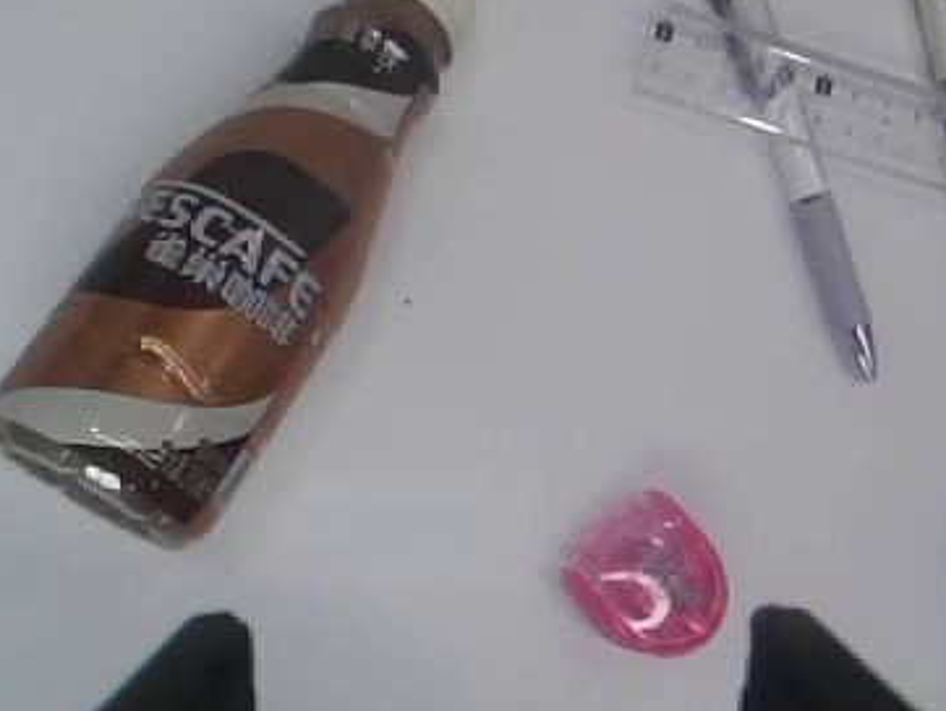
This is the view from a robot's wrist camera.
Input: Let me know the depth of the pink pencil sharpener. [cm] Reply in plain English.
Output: The camera's distance to the pink pencil sharpener comes out to 33.9 cm.
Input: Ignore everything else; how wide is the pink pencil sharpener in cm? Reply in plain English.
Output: The pink pencil sharpener has a width of 3.8 cm.
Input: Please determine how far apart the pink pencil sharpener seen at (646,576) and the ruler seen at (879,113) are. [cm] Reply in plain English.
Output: The pink pencil sharpener and the ruler sit about 15.5 cm from each other.
